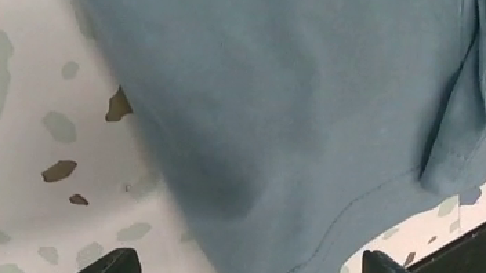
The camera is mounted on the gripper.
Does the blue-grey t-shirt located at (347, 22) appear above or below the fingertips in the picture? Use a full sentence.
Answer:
The blue-grey t-shirt located at (347, 22) appears above the fingertips in the picture.
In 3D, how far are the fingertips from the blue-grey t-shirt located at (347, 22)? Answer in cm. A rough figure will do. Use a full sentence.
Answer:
Right now, the blue-grey t-shirt located at (347, 22) is 9 cm from the gripper tips.
